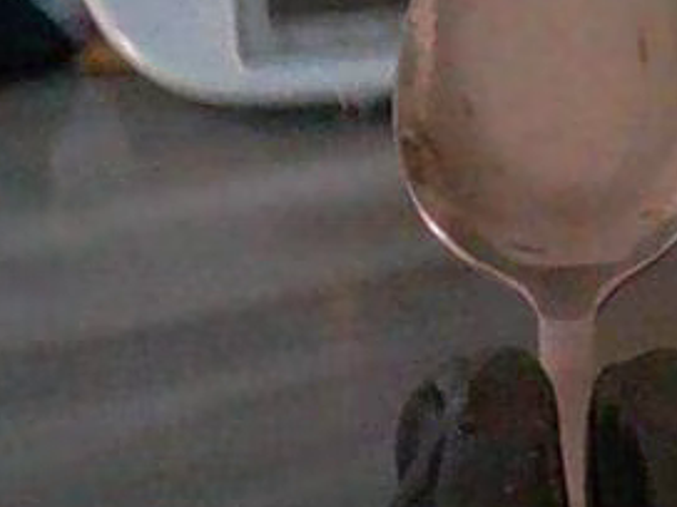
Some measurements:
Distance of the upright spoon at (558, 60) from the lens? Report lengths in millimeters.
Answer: 124 millimeters.
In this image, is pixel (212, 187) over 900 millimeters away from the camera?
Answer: No.
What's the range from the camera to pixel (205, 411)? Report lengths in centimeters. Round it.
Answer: 28 centimeters.
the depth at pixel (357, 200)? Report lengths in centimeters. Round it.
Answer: 42 centimeters.
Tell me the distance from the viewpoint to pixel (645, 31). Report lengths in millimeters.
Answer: 123 millimeters.
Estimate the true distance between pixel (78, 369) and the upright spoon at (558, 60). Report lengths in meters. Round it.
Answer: 0.23 meters.
